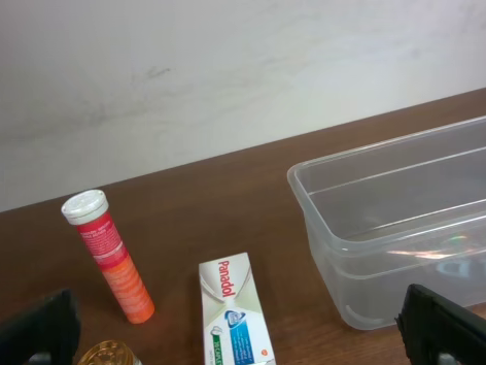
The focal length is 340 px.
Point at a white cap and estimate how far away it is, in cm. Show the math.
Pixel: (84, 206)
Edges: (65, 217), (105, 197)
Size in pixels = √((105 - 65)² + (217 - 197)²) = 45 px
Actual size ≈ 3.2 cm
Depth = focal length × actual size / size in pixels = 340 × 3.2 / 45 = 24.2 cm
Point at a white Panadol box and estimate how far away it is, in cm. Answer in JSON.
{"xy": [236, 335], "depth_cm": 25.7}
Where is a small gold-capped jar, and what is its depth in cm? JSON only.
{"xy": [110, 356], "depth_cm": 23.2}
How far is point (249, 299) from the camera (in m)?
0.286
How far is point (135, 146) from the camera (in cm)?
60.3
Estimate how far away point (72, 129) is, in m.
0.573
